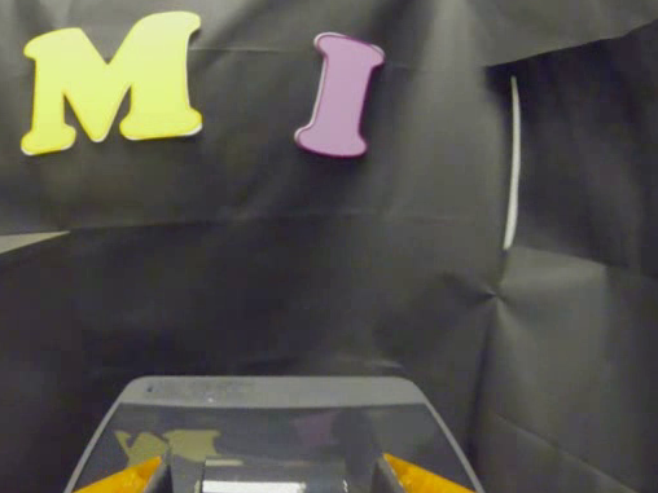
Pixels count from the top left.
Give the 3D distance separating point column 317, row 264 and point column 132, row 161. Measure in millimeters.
Close to 389 mm.
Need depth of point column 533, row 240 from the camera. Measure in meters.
Its depth is about 0.739 m.
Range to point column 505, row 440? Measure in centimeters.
Approximately 68.7 cm.
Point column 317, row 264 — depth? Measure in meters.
Depth: 0.746 m.
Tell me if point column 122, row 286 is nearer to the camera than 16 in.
No.
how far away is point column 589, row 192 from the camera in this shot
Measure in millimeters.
About 621 mm from the camera.
